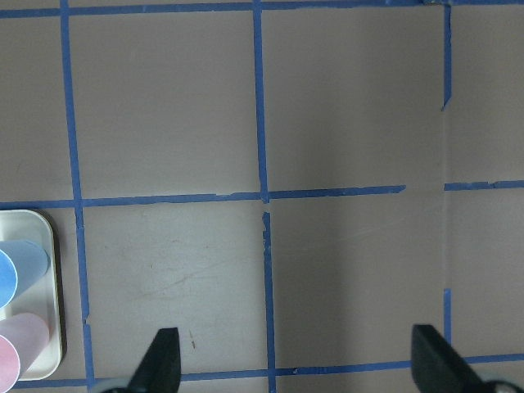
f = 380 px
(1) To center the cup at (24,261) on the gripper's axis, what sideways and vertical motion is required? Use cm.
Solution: 29.0 centimetres left; 4.7 centimetres down
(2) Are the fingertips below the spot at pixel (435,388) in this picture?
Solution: no
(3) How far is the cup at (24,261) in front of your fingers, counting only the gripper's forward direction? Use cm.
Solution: 27.0 centimetres
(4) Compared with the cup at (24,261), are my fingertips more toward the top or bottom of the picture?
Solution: bottom
